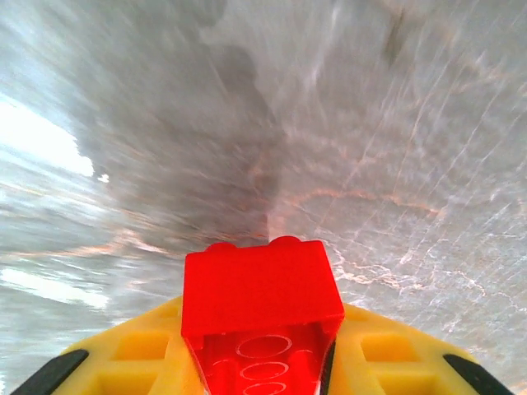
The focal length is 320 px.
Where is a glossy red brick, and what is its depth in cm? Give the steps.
Position in the image: (262, 285)
Edge pixels: (182, 315), (343, 315)
Span in the image = 343 - 182 = 161 px
True span ≈ 3.2 cm
Distance = focal length × true span / span in the image = 320 × 3.2 / 161 = 6.4 cm
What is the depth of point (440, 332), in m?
0.185
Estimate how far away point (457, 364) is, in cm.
5.9
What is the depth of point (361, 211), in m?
0.114
